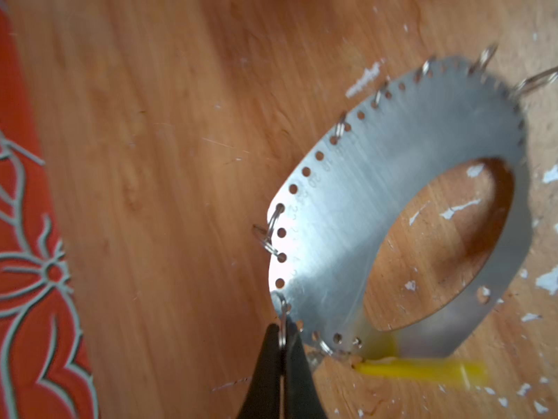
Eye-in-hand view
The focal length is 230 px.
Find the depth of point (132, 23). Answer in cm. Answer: 25.2 centimetres
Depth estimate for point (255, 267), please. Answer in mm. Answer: 210 millimetres
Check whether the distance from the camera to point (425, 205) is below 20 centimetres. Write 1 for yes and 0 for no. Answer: 1
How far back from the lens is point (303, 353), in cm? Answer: 7.7 centimetres
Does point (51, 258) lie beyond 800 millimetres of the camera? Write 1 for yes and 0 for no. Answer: 0
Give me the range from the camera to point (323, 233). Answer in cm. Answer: 12.1 centimetres
